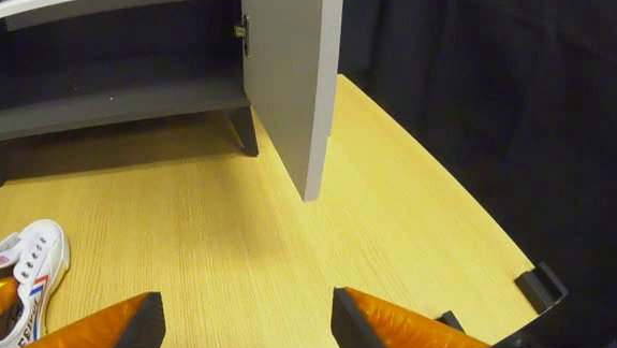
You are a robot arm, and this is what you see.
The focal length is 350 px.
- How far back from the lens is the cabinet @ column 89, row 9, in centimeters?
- Somewhere near 52.0 cm.
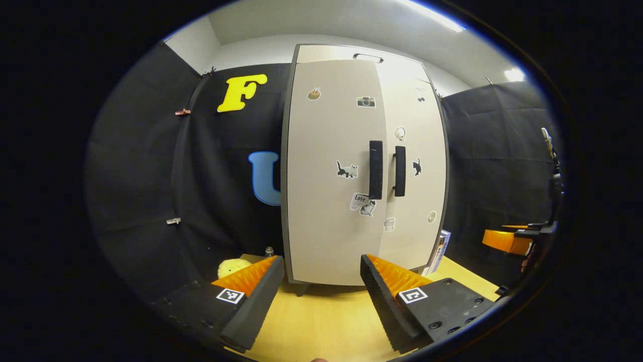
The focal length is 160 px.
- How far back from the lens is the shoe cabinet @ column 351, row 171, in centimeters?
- Somewhere near 35.9 cm.
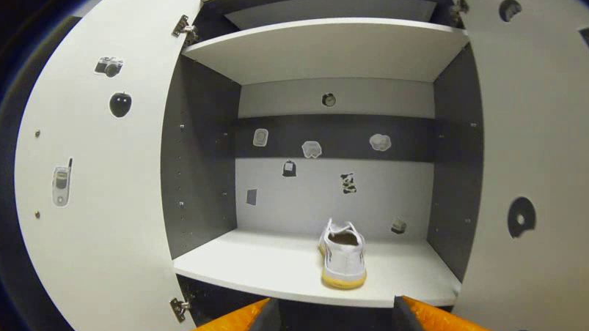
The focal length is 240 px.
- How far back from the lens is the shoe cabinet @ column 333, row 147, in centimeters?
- Somewhere near 54.4 cm.
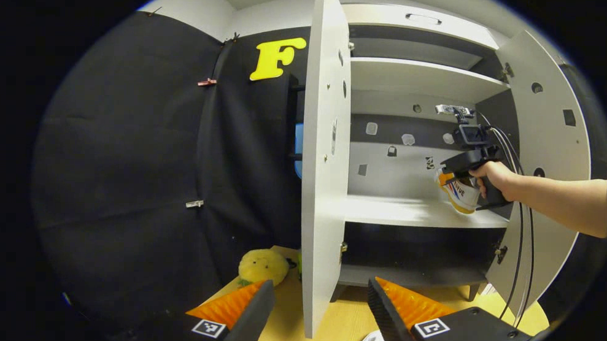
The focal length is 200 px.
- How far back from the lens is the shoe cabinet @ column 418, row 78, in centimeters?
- Somewhere near 46.3 cm.
